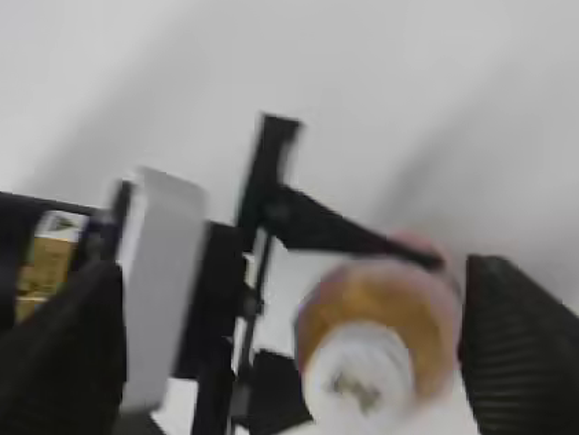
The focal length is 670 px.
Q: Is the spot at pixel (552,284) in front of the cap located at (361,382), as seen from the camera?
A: No.
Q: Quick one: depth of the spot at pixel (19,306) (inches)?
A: It's roughly 9.8 inches from the lens.
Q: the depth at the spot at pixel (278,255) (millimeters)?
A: It's about 459 millimeters away.
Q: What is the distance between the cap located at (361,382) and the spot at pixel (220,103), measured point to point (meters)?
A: 0.352 meters or so.
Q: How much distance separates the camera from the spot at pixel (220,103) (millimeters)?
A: 518 millimeters.
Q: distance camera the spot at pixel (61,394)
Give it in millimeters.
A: Looks like 94 millimeters.
